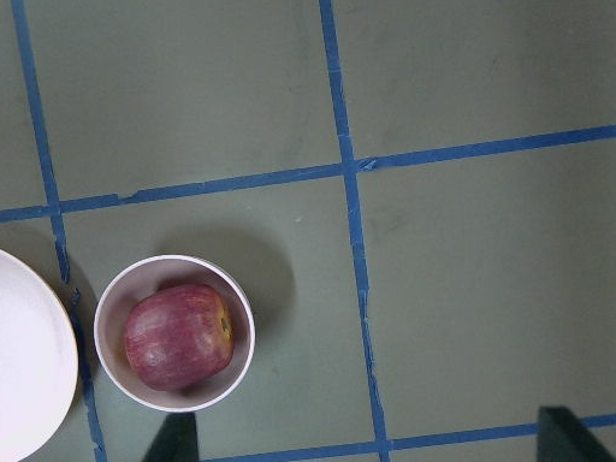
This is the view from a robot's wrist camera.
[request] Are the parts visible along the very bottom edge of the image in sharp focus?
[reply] No, the dark parts along the bottom edge appear blurred.
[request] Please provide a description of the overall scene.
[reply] A grey surface is divided into sections by strips of blue tape. On the left, a pale pink bowl holds a red apple, and a white round dish is partly visible beside it at the edge of the picture. Dark, blurred gripper tips appear along the bottom edge.
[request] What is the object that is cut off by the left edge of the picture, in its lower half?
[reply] A round white dish
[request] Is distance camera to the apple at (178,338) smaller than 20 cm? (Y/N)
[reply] N
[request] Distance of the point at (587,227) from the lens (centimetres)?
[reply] I'd estimate 43.4 cm.
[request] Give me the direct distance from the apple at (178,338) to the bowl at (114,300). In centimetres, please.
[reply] About 6.5 cm apart.
